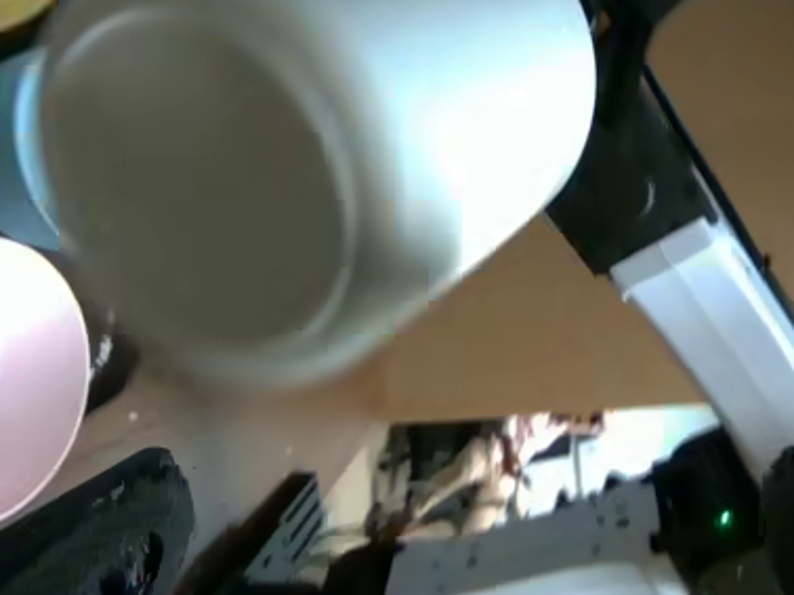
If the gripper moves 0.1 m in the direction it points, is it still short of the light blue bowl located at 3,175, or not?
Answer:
Yes.
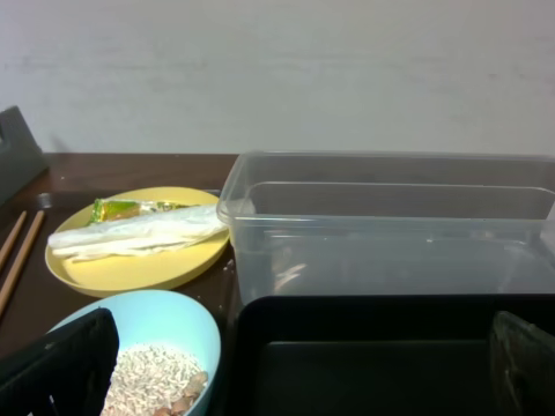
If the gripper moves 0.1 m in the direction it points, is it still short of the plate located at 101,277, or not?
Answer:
Yes.
